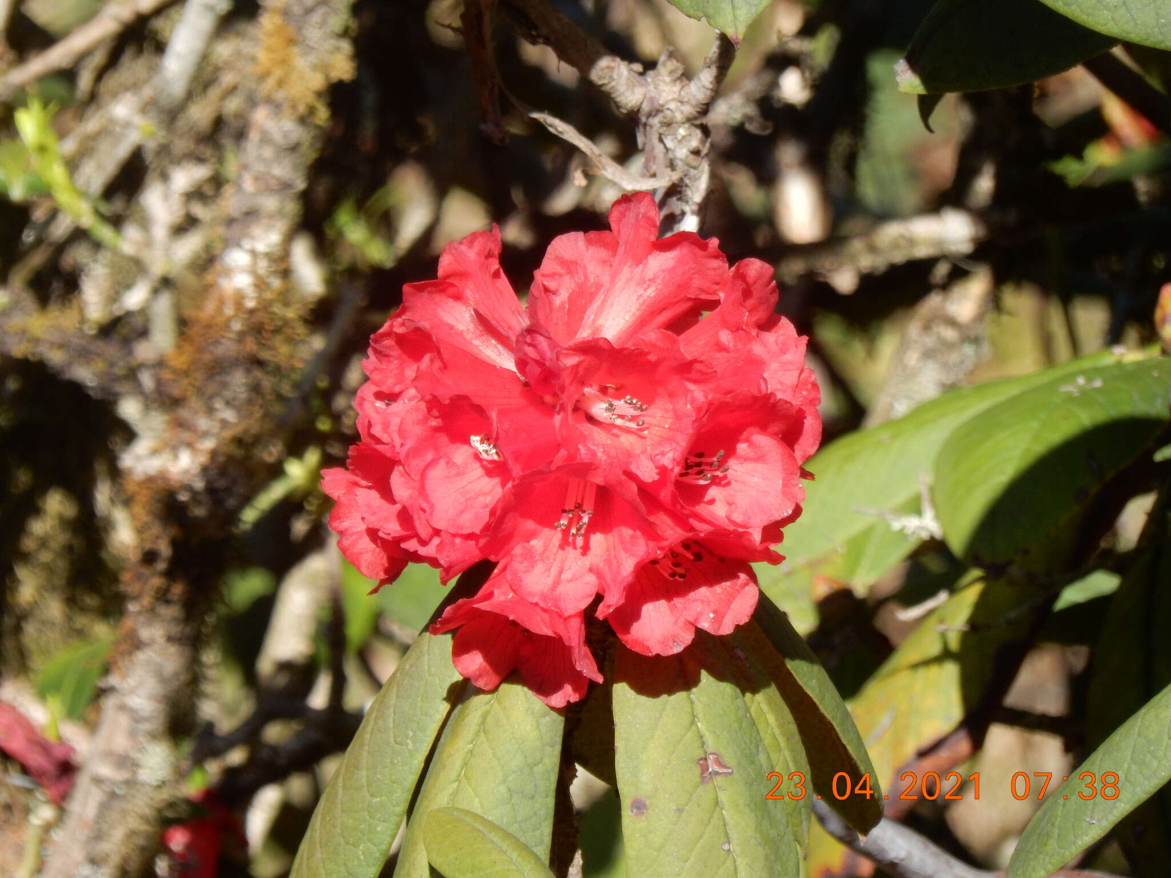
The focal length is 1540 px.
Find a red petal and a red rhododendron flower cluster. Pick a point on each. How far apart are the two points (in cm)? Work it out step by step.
Red petal: pixel (623, 276), depth ~ 36.4 cm
Red rhododendron flower cluster: pixel (580, 446), depth ~ 34.3 cm
Offset in the image plane ~ 4.1 cm
Depth offset = 36.4 - 34.3 = 2.1 cm
Total distance = sqrt(offset in the image plane**2 + depth offset**2) = sqrt(4.1**2 + 2.1**2) = 4.6 cm
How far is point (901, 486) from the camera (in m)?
0.523
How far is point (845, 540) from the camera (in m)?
0.517
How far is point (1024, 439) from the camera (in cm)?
45.9
